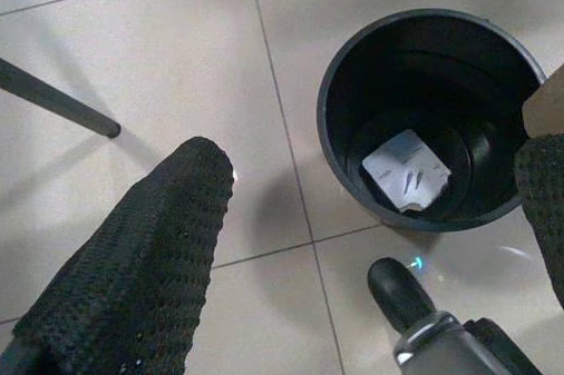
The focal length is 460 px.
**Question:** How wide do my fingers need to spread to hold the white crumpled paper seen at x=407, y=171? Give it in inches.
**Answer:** 4.4 inches

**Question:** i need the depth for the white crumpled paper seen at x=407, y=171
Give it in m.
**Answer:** 0.681 meters

